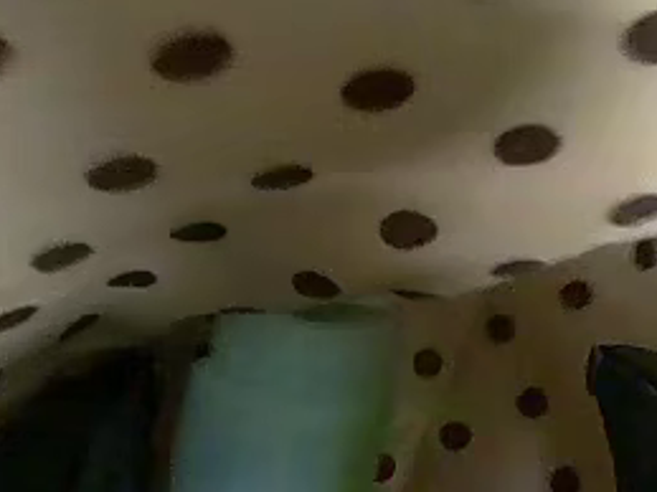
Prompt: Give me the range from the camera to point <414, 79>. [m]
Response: Depth: 0.063m.

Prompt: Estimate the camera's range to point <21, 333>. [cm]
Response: That's 7.9cm.

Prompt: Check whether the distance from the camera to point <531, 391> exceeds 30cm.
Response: no

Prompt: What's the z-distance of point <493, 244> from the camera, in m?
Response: Around 0.081m.

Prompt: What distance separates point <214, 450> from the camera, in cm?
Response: Around 8.9cm.

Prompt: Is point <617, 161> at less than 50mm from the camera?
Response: no

